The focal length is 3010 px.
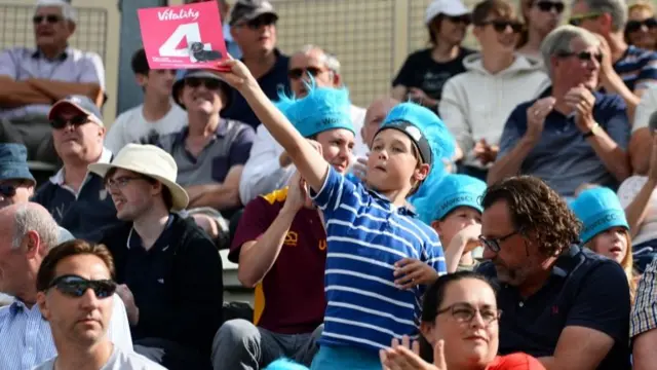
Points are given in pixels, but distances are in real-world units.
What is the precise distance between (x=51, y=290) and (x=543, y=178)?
6.78 meters

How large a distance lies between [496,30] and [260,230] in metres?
6.47

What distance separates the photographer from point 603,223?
14.6 m

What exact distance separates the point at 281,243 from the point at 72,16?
8.94 meters

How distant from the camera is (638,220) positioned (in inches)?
650

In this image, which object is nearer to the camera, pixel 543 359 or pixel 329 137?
pixel 543 359

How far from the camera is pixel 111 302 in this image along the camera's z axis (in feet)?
38.8

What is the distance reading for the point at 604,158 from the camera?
58.3 feet

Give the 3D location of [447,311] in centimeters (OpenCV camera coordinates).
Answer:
(43, 46, 1092)

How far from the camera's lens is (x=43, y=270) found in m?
12.1

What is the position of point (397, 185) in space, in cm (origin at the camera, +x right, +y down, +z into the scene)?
(28, 0, 1216)

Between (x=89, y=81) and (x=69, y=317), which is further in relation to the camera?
(x=89, y=81)

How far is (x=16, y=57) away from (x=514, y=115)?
526 centimetres

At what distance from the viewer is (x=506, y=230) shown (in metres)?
12.1

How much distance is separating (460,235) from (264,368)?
3.57 ft

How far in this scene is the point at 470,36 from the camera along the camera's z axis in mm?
24875

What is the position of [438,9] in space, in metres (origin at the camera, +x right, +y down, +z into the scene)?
(0.80, -1.27, 21.83)

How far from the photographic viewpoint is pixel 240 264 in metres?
14.3

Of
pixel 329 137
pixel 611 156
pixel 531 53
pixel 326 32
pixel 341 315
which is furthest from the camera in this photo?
pixel 326 32

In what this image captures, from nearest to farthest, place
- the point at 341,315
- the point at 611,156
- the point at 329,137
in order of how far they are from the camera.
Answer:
1. the point at 341,315
2. the point at 329,137
3. the point at 611,156

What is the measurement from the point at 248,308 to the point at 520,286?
4.20 m

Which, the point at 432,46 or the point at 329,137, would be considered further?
the point at 432,46

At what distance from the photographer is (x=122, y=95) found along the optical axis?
74.4 ft
